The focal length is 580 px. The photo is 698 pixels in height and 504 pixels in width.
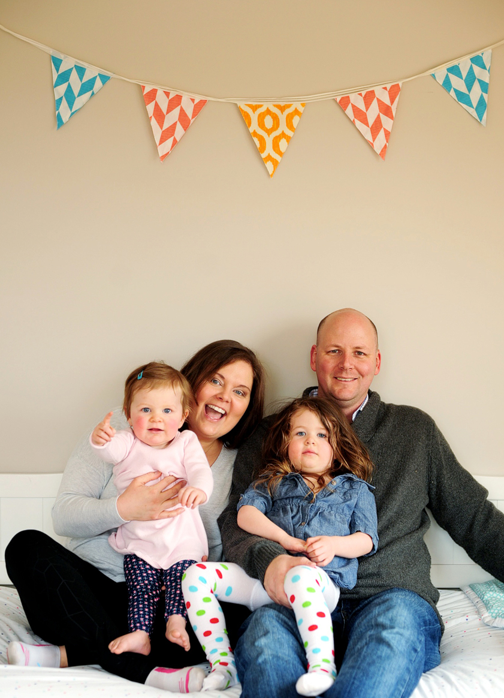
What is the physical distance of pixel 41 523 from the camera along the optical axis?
2113mm

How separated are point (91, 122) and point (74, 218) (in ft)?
1.24

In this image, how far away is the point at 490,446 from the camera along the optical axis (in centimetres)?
216

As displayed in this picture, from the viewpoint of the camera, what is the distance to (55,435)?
2.21 m

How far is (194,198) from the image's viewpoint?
221 centimetres

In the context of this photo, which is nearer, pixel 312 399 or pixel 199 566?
pixel 199 566

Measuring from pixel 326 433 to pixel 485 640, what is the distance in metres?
0.72

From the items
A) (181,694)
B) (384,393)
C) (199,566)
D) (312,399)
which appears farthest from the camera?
(384,393)

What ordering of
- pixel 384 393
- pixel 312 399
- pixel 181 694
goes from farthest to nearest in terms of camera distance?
pixel 384 393 → pixel 312 399 → pixel 181 694

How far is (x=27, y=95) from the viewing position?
2.24 meters

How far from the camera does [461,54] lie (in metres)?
2.20

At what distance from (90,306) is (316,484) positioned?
1.11 metres

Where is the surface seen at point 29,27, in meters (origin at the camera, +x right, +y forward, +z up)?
(-0.86, 2.24, 1.24)

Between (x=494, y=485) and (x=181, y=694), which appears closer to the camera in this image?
(x=181, y=694)

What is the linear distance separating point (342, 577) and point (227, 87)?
5.84 feet

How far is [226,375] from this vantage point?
188cm

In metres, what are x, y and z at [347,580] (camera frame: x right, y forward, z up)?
(0.26, 1.55, -0.62)

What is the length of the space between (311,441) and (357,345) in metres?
0.41

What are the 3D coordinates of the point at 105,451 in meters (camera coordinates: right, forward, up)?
(-0.41, 1.62, -0.29)

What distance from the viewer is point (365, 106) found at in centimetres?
220

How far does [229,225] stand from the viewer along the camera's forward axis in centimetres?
221

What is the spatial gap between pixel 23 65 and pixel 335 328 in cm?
158
